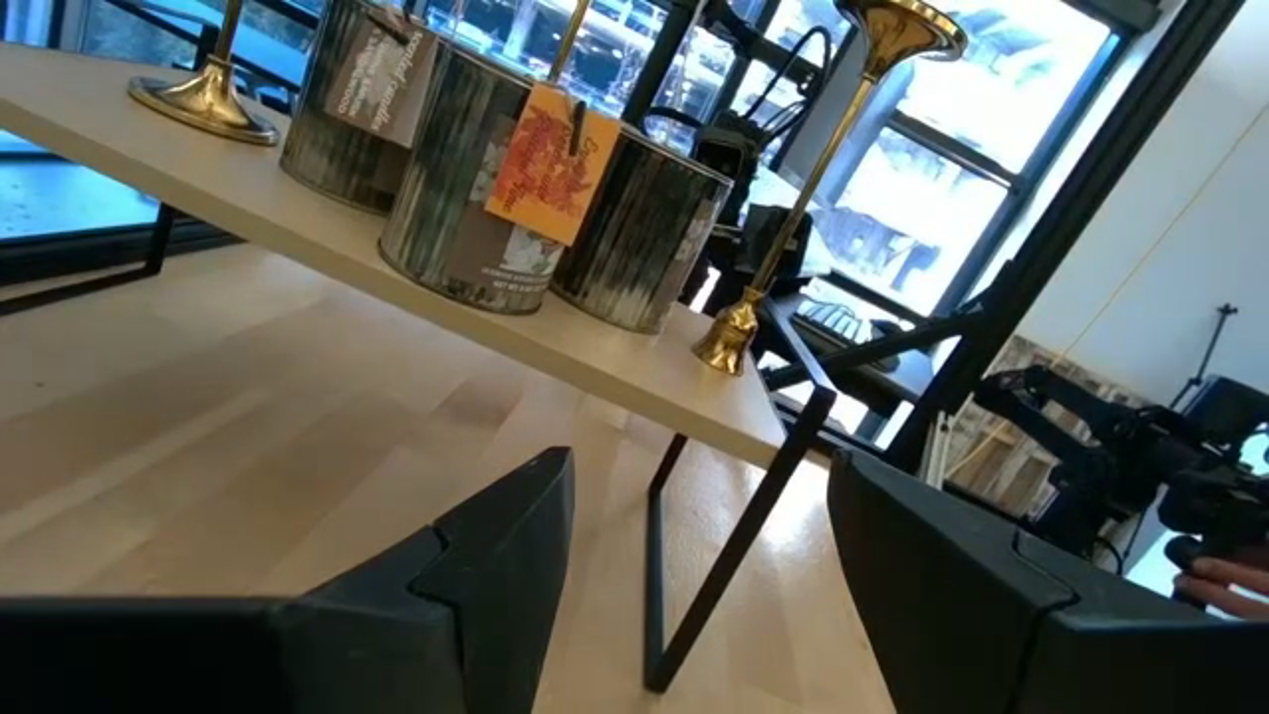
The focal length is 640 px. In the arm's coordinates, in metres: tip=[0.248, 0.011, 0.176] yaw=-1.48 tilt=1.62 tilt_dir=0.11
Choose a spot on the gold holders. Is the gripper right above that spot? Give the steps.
Gold holders: pixel (724, 342)
Spot straight below the gripper: below the image
Gap right in the image ~ 0.052 m
Gap up in the image ~ 0.246 m
Image right, in the arm's axes = (cos(yaw), sin(yaw)) = (cos(-1.48), sin(-1.48)) = (0.091, -0.996)
Image up, in the arm's axes = (-sin(yaw), cos(yaw)) = (0.996, 0.091)
Move = gap right * image right + gap up * image up = 0.052 * (0.091, -0.996) + 0.246 * (0.996, 0.091) = (0.250, -0.029) m
Goal = tip + move = (0.248, 0.011) + (0.250, -0.029) = (0.498, -0.018) m
Distance to move = sqrt(0.250**2 + (-0.029)**2) = 0.252 m
Lined up (within 0.02 m)? 0.252 >= 0.02, so no
